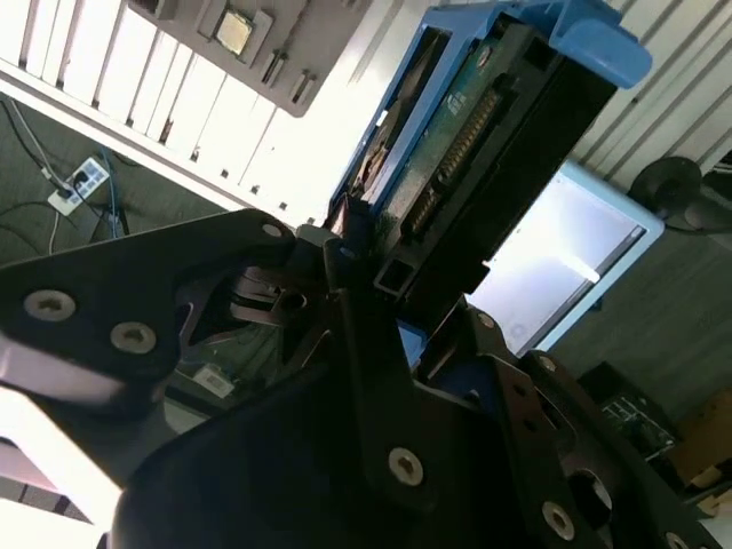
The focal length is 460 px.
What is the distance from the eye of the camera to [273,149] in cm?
53.8

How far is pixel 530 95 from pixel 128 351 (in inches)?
3.66

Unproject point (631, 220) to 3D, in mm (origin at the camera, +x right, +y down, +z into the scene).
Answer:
(321, -63, 539)

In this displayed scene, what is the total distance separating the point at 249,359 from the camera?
1.810m

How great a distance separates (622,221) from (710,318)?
1525 millimetres

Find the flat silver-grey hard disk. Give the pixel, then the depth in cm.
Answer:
(482,127), 10.4 cm

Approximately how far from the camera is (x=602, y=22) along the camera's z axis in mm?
88

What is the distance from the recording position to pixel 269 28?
45.5cm

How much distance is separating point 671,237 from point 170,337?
1792mm

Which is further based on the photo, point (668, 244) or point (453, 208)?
point (668, 244)

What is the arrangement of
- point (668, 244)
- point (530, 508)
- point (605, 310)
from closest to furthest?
point (530, 508), point (668, 244), point (605, 310)

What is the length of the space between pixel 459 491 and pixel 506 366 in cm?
3.8

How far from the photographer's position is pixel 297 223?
586 mm

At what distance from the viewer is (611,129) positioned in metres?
0.522

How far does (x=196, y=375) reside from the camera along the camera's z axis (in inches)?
71.16

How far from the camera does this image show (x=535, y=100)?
99 mm

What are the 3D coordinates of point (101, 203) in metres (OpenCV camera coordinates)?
(-0.847, -0.224, 1.453)

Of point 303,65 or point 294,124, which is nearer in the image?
point 303,65
